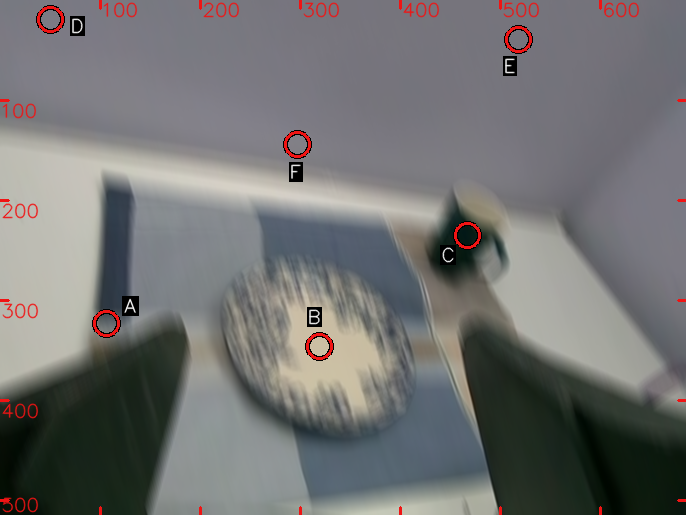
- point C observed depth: 68.0 cm.
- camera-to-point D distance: 57.1 cm.
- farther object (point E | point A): Point E.
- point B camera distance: 54.6 cm.
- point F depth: 76.9 cm.
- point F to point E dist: 35.7 cm.
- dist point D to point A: 36.3 cm.
